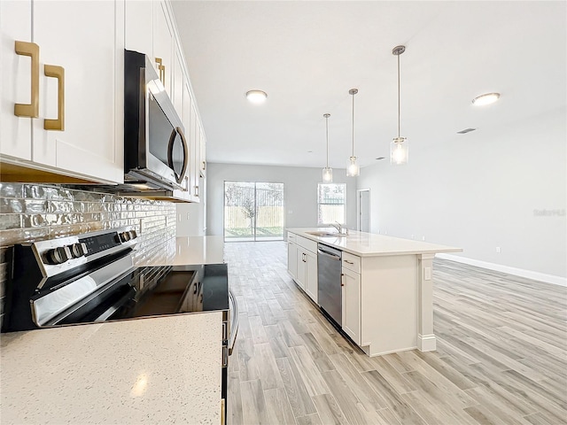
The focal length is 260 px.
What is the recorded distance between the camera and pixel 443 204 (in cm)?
614

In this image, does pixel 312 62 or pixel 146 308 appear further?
pixel 312 62

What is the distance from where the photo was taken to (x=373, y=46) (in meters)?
2.32

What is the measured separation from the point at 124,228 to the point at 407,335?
234 cm

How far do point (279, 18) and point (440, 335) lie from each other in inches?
123

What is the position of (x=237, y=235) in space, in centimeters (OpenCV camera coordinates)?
(-157, 78, 883)

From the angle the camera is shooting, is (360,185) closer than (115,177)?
No

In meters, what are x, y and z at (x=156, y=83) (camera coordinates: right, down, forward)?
(-0.46, -0.47, 0.94)

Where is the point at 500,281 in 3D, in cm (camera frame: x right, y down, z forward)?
(361, 114, 429)

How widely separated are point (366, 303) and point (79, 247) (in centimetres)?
195

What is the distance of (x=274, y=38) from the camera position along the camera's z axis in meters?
2.22

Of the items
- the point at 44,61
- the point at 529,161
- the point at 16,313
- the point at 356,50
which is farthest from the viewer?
the point at 529,161

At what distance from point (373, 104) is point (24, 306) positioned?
3.98m

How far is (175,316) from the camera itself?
0.89 m

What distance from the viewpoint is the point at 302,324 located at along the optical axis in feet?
8.84

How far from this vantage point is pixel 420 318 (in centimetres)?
222

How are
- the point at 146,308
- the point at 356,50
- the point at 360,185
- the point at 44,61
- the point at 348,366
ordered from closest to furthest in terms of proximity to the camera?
1. the point at 44,61
2. the point at 146,308
3. the point at 348,366
4. the point at 356,50
5. the point at 360,185

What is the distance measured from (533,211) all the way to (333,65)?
174 inches

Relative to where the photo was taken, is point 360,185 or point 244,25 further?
point 360,185

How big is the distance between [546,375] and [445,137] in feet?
16.2

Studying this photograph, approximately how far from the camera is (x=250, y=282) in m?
4.23

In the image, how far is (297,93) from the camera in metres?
3.31

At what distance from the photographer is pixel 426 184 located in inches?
262
